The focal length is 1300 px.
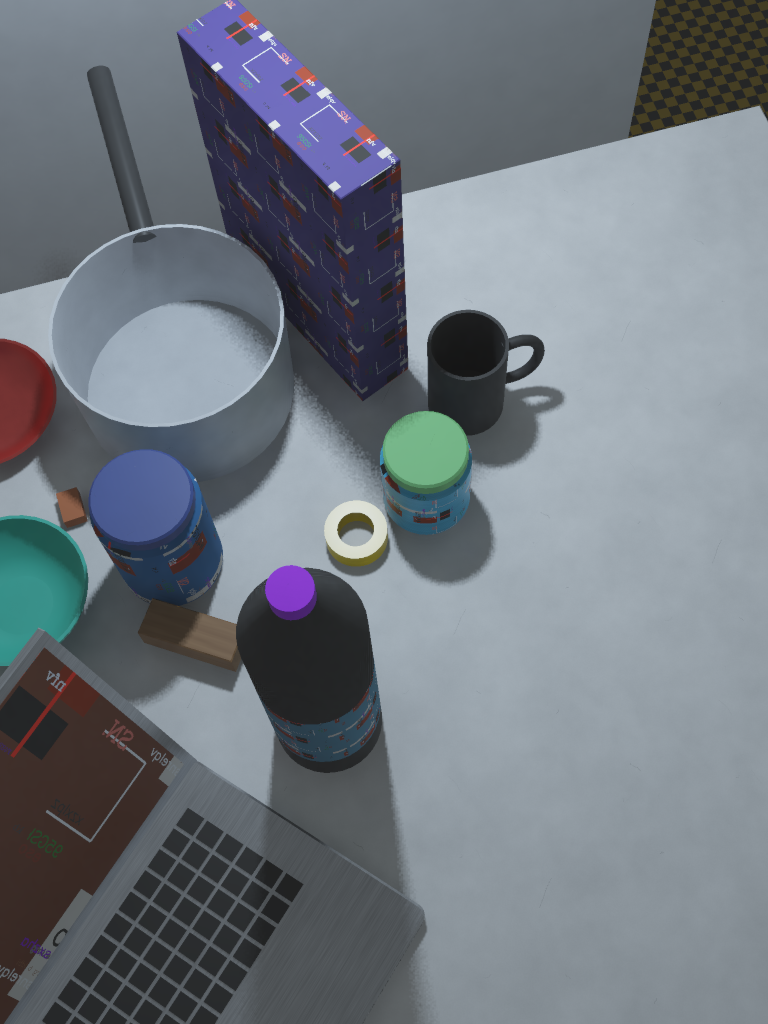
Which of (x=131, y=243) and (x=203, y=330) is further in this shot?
(x=203, y=330)

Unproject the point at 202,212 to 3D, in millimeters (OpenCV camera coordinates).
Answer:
(-232, -382, 1656)

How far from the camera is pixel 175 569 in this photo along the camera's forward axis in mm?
1040

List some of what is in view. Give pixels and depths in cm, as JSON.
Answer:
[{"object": "box", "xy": [304, 193], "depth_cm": 97.1}, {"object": "bottle", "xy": [312, 666], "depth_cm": 82.4}]

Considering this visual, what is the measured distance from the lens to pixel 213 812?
1.030 m

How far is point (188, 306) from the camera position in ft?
4.041

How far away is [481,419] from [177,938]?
1.640 feet

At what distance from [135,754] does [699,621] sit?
47.6 cm

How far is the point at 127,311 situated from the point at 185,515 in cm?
30.1

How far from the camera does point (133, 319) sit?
1.228 m

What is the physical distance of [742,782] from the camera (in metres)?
1.036

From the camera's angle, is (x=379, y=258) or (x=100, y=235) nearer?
(x=379, y=258)

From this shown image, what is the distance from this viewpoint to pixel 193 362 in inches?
47.51

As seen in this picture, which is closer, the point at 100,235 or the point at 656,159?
the point at 656,159

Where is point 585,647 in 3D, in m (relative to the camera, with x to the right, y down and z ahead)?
(0.169, 0.113, 1.086)

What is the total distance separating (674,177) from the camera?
127.6cm

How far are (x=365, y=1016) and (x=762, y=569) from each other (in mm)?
490

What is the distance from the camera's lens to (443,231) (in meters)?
1.260
